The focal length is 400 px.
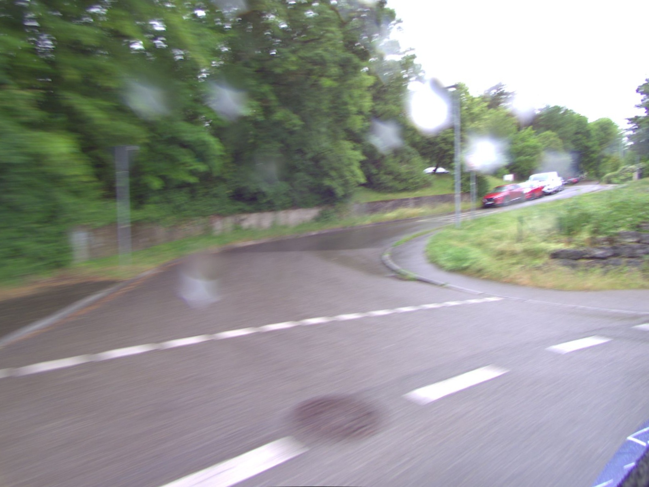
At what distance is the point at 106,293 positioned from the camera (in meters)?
7.32

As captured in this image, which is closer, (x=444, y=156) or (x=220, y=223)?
(x=220, y=223)

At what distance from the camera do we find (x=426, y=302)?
26.4 feet

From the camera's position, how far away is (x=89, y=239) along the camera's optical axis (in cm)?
1043

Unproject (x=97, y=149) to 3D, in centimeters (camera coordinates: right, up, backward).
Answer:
(-608, 242, -1064)

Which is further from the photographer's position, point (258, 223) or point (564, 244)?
point (258, 223)

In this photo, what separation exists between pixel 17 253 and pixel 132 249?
4.82 m

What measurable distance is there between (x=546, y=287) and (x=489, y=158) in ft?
77.7

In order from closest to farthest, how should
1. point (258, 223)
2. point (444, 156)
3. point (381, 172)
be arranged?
point (258, 223) → point (381, 172) → point (444, 156)

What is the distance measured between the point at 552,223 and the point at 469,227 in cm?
326

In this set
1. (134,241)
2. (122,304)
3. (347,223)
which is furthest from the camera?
(347,223)

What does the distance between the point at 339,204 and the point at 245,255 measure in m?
12.6

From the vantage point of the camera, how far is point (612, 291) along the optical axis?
10.7 meters

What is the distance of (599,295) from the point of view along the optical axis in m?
9.92

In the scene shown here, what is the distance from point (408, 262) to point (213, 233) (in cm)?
917

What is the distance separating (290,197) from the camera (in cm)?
2389

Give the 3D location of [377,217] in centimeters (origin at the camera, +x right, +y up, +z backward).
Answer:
(341, 163, -2612)

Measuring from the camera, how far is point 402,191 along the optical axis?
3131cm

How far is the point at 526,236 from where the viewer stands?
1256 cm

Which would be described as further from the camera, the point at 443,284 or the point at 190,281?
the point at 443,284

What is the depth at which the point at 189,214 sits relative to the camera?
1664 cm

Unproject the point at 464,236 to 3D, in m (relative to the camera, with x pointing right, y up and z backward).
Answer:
(4.94, 0.24, -14.33)

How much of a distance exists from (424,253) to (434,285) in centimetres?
395
